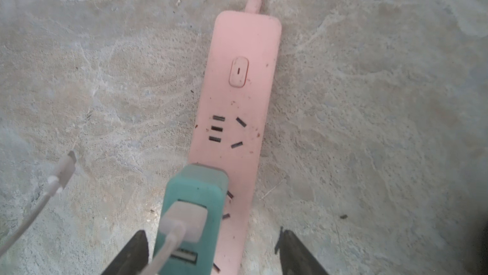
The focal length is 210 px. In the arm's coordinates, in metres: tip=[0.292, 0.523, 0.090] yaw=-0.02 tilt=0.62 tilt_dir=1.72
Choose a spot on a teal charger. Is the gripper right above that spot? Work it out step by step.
Teal charger: at (198, 190)
Spot straight below the gripper: (213, 239)
Offset right in the image ~ -0.007 m
Offset up in the image ~ 0.020 m
Image right, in the arm's axes = (cos(yaw), sin(yaw)) = (cos(-0.02), sin(-0.02)) = (1.000, -0.020)
Image up, in the arm's axes = (-sin(yaw), cos(yaw)) = (0.020, 1.000)
Move = offset right * image right + offset up * image up = -0.007 * (1.000, -0.020) + 0.020 * (0.020, 1.000) = (-0.007, 0.020) m
New position = tip + move = (0.292, 0.523) + (-0.007, 0.020) = (0.285, 0.543) m
Distance to move = sqrt((-0.007)**2 + 0.020**2) = 0.021 m
Lined up (within 0.02 m)? 0.021 >= 0.02, so no
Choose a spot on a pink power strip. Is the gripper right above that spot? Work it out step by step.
Pink power strip: at (240, 47)
Spot straight below the gripper: (213, 239)
Offset right in the image ~ 0.013 m
Offset up in the image ~ 0.098 m
Image right, in the arm's axes = (cos(yaw), sin(yaw)) = (cos(-0.02), sin(-0.02)) = (1.000, -0.020)
Image up, in the arm's axes = (-sin(yaw), cos(yaw)) = (0.020, 1.000)
Move = offset right * image right + offset up * image up = 0.013 * (1.000, -0.020) + 0.098 * (0.020, 1.000) = (0.015, 0.098) m
New position = tip + move = (0.292, 0.523) + (0.015, 0.098) = (0.307, 0.621) m
Distance to move = sqrt(0.015**2 + 0.098**2) = 0.099 m
Lined up (within 0.02 m)? 0.099 >= 0.02, so no
